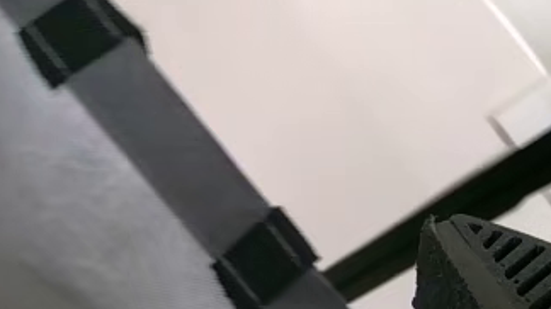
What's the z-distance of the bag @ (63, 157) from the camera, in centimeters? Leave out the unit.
26.3
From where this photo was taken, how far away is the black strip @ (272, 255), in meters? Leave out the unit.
0.245
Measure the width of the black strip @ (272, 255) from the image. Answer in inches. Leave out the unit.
1.0
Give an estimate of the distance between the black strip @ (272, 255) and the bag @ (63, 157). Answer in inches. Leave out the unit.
3.6
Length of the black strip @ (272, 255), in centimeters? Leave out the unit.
3.7
